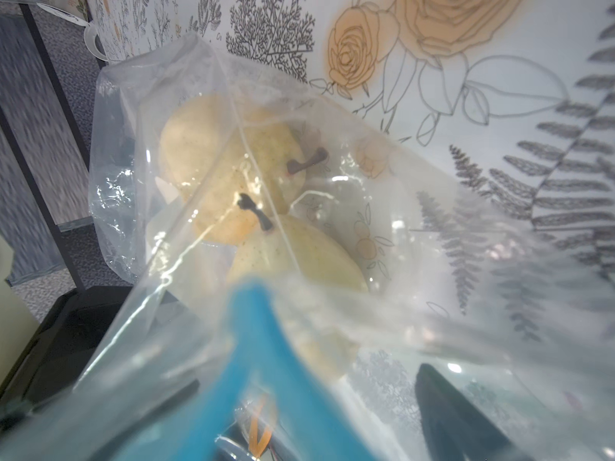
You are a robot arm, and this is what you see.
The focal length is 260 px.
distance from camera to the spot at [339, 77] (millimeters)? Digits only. 117
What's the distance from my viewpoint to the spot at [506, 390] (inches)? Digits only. 4.0
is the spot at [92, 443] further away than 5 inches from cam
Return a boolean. false
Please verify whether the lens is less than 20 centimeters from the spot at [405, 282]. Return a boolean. true
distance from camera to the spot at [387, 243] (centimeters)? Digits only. 12.4
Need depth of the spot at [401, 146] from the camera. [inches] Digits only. 4.1
